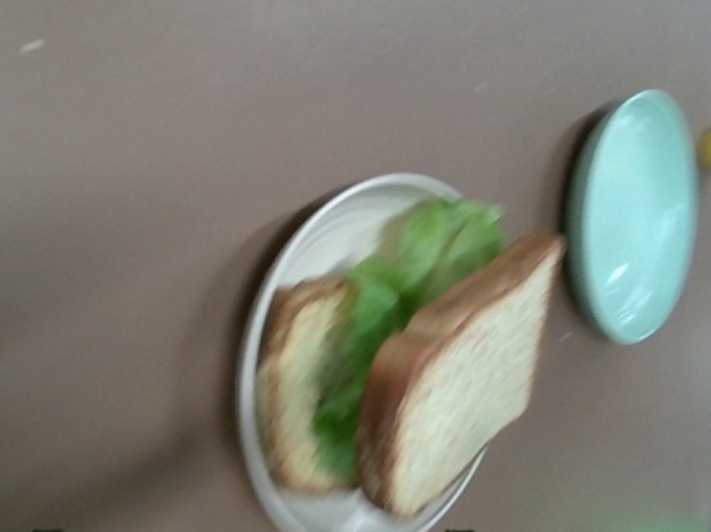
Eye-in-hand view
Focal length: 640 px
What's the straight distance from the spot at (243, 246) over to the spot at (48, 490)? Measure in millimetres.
132 millimetres
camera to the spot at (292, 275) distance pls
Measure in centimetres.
30.6 centimetres
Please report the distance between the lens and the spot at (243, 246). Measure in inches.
11.5 inches
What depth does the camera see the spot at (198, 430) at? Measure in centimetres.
28.0 centimetres
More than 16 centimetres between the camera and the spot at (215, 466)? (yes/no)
yes
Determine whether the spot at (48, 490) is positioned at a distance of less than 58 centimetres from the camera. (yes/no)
yes
